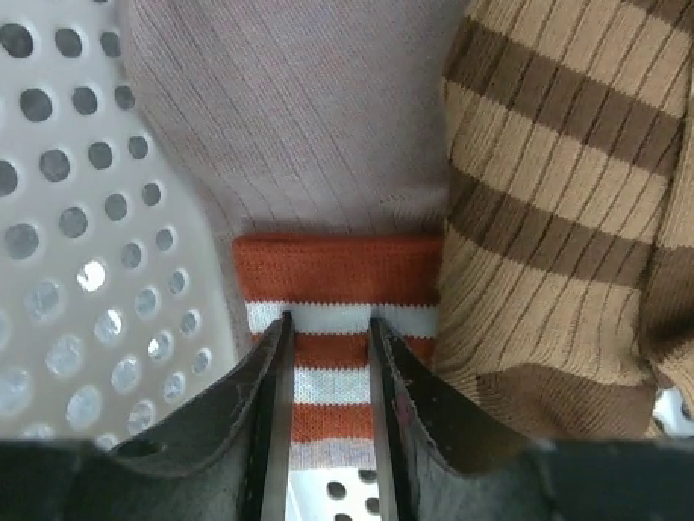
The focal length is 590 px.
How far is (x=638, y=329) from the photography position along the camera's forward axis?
124 mm

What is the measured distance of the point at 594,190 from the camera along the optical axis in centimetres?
11.7

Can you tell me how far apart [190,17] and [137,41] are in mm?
12

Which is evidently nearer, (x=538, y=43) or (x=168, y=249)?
(x=538, y=43)

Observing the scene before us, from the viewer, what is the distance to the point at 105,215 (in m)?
0.121

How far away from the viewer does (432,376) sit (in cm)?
10.5

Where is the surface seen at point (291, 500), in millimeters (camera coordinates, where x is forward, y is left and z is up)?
(171, 16, -69)

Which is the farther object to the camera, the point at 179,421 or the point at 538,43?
the point at 538,43

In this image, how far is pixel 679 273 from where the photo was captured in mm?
118

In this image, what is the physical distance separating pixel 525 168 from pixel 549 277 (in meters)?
0.023

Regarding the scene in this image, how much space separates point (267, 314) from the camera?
14.7 centimetres

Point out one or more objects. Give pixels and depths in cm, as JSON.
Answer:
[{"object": "striped sock", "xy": [335, 273], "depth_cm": 13.9}]

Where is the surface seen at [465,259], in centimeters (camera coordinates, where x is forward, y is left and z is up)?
(12.7, -2.5, 0.0)

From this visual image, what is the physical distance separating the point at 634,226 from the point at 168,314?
0.335 feet

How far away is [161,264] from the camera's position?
0.443ft

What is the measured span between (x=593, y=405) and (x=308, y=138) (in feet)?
0.287

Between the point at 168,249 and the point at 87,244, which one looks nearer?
the point at 87,244

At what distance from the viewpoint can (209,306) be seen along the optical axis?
15.0 cm
